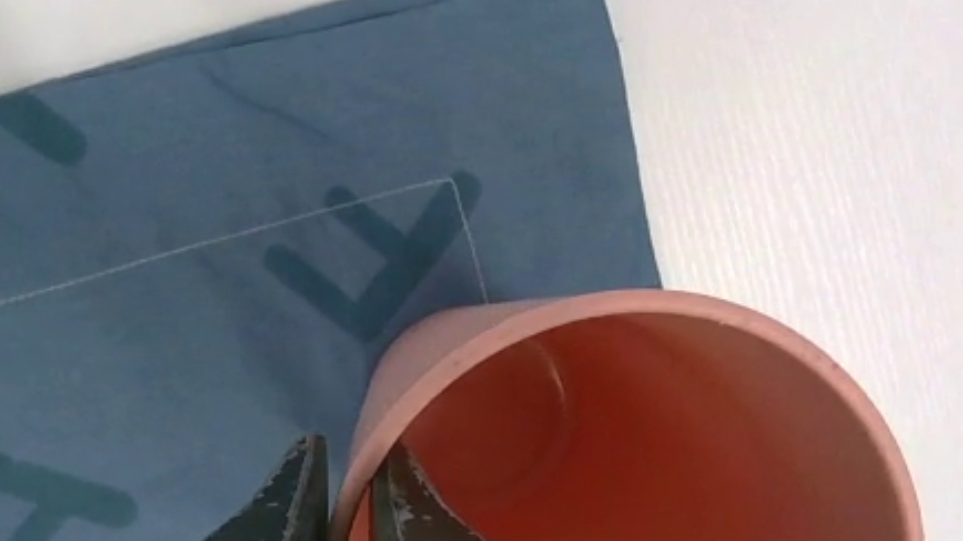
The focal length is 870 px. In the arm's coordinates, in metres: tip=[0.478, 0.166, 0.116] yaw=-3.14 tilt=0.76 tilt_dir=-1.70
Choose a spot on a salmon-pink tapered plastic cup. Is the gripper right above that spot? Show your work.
Salmon-pink tapered plastic cup: at (653, 448)
Where the gripper would land: (309, 366)
Error right in the picture ≈ 0.077 m
Error up in the picture ≈ -0.012 m
Picture right, in the arm's axes = (cos(yaw), sin(yaw)) = (cos(-3.14), sin(-3.14)) = (-1.000, -0.002)
Picture up, in the arm's axes = (-sin(yaw), cos(yaw)) = (0.002, -1.000)
Move = error right * picture right + error up * picture up = 0.077 * (-1.000, -0.002) + (-0.012) * (0.002, -1.000) = (-0.077, 0.012) m
Goal = tip + move = (0.478, 0.166) + (-0.077, 0.012) = (0.401, 0.178) m
Distance to move = sqrt((-0.077)^2 + 0.012^2) = 0.078 m
Lined up (within 0.02 m)? 0.078 >= 0.02, so no
